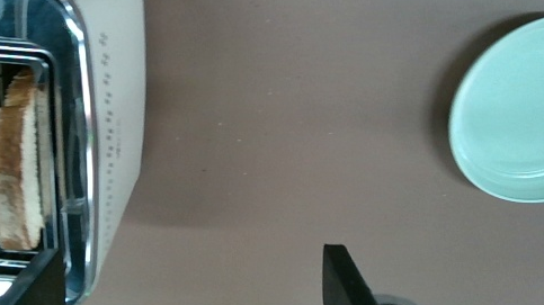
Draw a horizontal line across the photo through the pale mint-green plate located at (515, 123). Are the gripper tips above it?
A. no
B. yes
A

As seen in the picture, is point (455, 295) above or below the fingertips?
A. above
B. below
B

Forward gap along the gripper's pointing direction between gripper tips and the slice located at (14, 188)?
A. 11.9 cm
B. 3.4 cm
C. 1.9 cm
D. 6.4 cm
D

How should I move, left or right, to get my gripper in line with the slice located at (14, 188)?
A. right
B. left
B

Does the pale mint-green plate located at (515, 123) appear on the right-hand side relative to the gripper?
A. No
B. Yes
B

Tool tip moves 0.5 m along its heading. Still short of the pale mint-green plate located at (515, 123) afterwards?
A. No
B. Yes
A

